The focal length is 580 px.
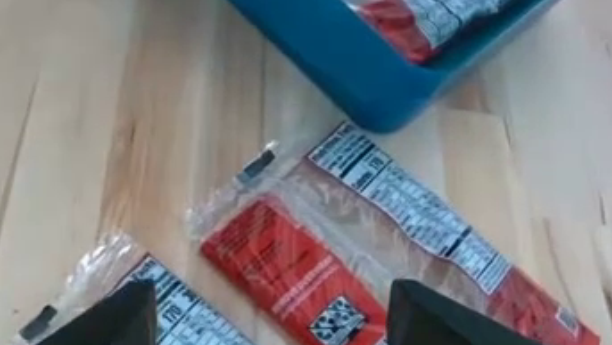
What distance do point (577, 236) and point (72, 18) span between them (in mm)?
300

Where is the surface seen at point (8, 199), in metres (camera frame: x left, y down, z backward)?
(0.141, 0.012, -0.255)

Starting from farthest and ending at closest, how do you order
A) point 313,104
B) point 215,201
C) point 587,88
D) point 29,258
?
point 587,88 → point 313,104 → point 215,201 → point 29,258

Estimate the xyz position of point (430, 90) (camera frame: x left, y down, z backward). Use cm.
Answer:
(-5.4, -3.6, -27.3)

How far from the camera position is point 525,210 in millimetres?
326

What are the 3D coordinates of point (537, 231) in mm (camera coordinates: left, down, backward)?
(-119, 32, -321)

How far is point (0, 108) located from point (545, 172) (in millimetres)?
295

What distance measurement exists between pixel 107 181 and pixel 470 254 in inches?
6.96

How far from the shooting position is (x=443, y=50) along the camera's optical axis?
0.33m

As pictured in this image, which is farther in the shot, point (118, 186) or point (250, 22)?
point (250, 22)

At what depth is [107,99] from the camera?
0.973ft

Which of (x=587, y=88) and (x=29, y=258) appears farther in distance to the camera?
(x=587, y=88)

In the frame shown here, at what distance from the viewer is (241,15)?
0.34 m

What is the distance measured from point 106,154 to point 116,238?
0.151 feet

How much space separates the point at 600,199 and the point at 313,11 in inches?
7.51

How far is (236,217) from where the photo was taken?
0.27 meters

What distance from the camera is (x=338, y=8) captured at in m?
0.27

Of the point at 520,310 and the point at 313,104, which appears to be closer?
the point at 520,310

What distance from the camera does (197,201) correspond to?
280 mm

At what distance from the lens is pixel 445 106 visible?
0.35 metres

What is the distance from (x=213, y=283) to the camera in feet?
0.86

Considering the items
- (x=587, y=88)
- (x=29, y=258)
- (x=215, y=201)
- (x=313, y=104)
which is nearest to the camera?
(x=29, y=258)

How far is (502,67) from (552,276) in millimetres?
133
